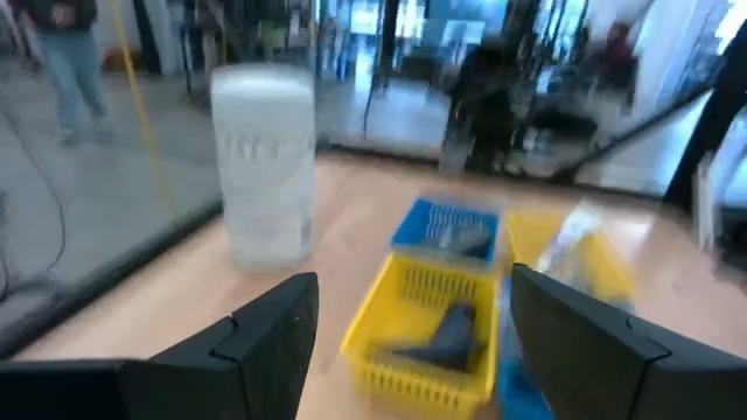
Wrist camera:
how far do I still have to push forward to be even with the yellow tray seen at (418,286)
In inches, please. ~10.2 inches
Exercise: find the lateral displacement from the fingertips to the yellow tray seen at (418,286). In inches, please. Right by 1.3 inches
